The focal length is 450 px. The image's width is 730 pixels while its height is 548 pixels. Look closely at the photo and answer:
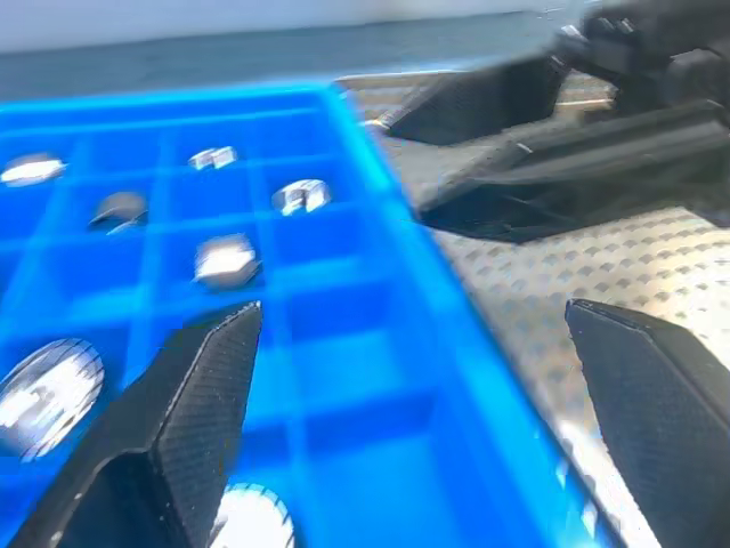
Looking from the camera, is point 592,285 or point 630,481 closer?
point 630,481

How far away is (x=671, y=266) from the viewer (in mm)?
270

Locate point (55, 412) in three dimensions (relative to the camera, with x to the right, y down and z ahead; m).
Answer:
(-0.109, 0.048, 0.155)

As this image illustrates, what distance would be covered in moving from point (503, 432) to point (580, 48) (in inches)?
5.28

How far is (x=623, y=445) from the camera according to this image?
0.082 m

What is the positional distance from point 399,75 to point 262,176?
188 mm

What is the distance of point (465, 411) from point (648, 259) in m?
0.202

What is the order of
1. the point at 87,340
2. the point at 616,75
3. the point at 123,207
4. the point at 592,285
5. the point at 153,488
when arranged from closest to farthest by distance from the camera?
the point at 153,488 → the point at 616,75 → the point at 87,340 → the point at 123,207 → the point at 592,285

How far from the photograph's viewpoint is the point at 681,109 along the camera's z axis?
112mm

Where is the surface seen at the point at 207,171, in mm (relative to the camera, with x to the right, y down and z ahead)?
(-87, -57, 243)

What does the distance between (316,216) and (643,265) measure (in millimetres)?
200

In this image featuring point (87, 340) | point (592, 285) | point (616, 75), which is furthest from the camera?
point (592, 285)

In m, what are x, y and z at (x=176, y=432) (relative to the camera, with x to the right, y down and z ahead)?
(-0.027, 0.022, 0.063)

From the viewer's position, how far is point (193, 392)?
2.71 inches

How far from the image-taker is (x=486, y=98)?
172mm

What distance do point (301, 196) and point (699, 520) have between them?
0.712 feet

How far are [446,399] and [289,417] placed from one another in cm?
5.3

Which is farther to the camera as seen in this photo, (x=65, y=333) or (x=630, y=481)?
(x=65, y=333)

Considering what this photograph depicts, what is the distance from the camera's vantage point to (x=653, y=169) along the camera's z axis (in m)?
0.106

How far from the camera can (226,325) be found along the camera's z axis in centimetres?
8.4

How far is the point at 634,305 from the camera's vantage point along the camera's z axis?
24.7 cm

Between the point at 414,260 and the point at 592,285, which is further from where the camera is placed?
the point at 592,285

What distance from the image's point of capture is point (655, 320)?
0.083m
